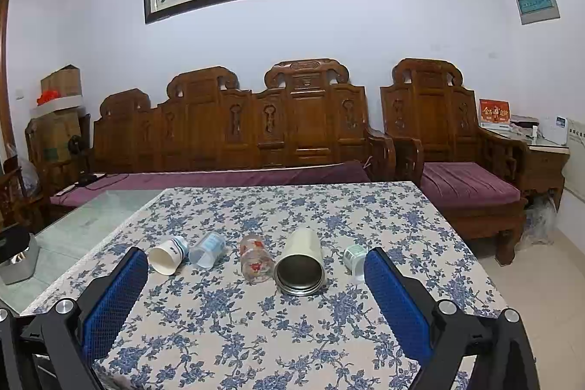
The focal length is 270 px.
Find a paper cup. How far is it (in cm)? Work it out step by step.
Pixel: (165, 256)
Opposite edges: (159, 244), (179, 265)
Apparent span = √((179 - 159)² + (265 - 244)²) = 29 px
Physical span ≈ 6.1 cm
Distance from the camera = focal length × physical span / apparent span = 270 × 6.1 / 29 = 56.8 cm
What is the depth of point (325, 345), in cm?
33.0
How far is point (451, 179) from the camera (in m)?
1.029
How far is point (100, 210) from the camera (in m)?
0.936
